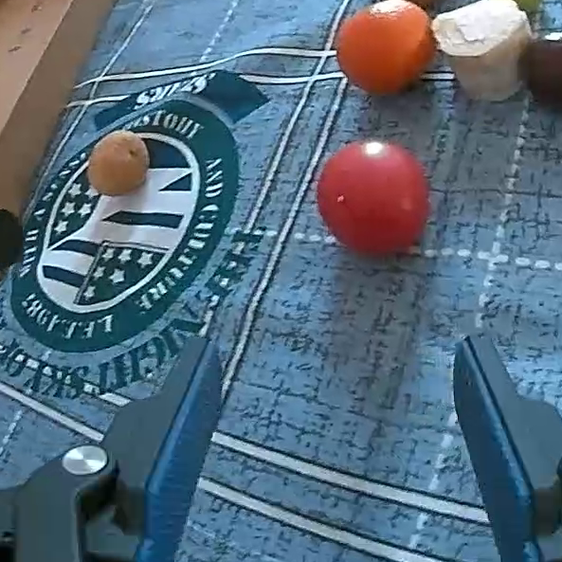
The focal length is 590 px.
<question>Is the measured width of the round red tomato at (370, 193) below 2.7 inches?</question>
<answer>yep</answer>
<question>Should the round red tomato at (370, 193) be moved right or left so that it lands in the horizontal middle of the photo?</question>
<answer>left</answer>
